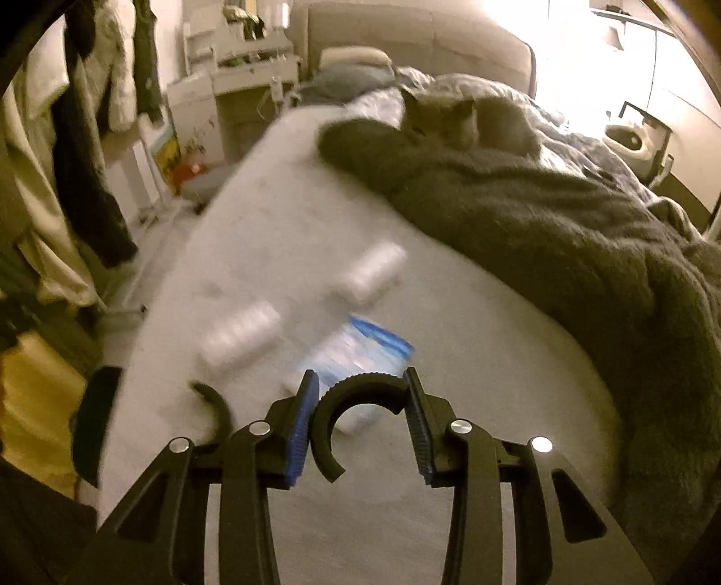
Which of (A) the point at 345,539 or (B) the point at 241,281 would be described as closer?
(A) the point at 345,539

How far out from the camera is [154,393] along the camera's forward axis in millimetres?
163

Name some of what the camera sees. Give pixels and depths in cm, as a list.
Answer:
- dark blanket [563,235]: 18.5 cm

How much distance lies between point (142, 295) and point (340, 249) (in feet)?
3.07

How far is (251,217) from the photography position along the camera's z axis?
317 mm

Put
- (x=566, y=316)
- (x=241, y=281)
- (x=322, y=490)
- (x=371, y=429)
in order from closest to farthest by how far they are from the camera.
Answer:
(x=322, y=490)
(x=371, y=429)
(x=566, y=316)
(x=241, y=281)

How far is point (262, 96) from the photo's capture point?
119.3 cm

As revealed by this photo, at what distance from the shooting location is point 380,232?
0.29 meters

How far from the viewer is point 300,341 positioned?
20.1 cm

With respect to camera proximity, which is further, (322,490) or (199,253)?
(199,253)

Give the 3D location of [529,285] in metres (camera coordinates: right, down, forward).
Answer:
(0.152, -0.015, 0.216)

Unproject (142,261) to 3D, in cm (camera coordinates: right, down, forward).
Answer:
(-90.5, -17.3, 87.9)

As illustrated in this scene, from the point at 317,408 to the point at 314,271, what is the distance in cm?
17.1

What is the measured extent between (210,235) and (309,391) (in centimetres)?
28.5

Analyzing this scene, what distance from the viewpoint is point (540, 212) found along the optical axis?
219 millimetres

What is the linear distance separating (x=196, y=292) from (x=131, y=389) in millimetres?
114

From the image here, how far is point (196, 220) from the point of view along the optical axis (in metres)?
1.08

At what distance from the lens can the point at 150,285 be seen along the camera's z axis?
0.82 metres
